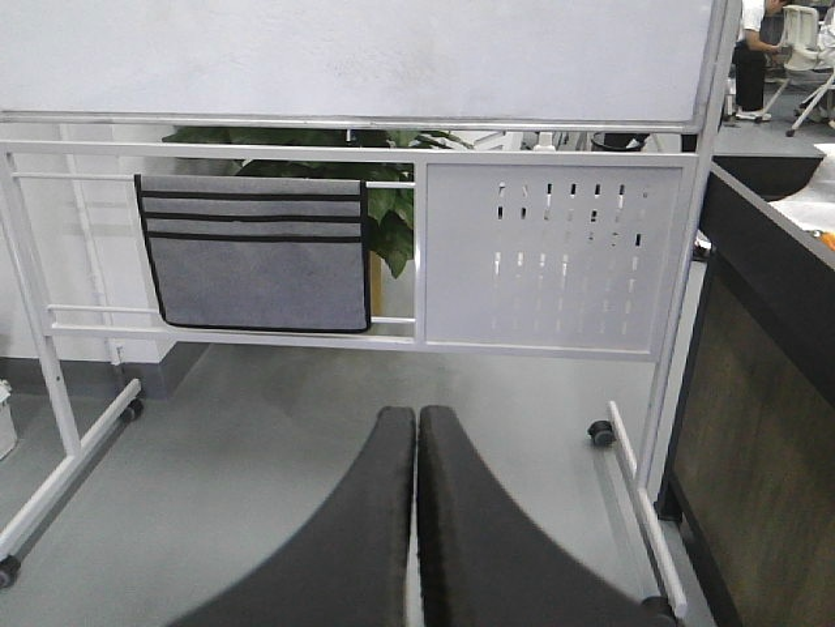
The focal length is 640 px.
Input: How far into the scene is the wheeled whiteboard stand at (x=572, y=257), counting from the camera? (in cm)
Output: Around 111.6 cm.
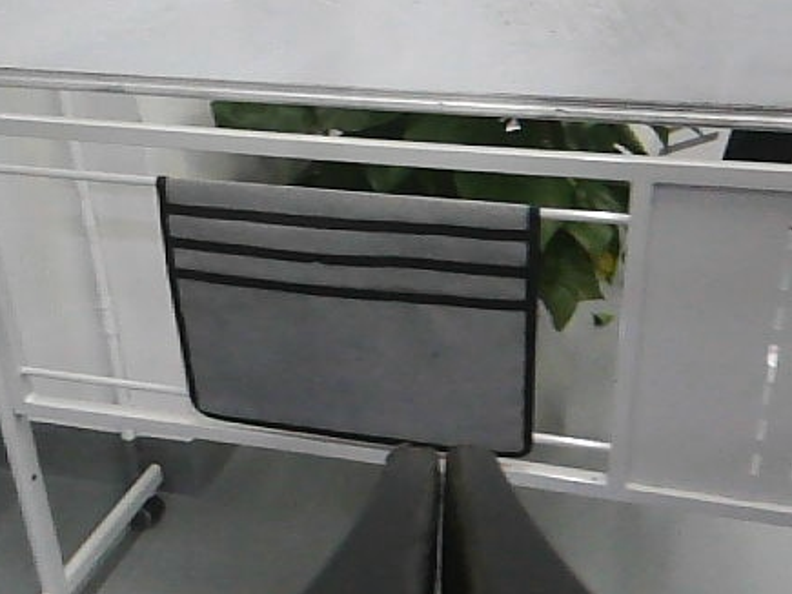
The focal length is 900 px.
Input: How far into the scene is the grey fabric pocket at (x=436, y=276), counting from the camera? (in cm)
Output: Around 90.1 cm.
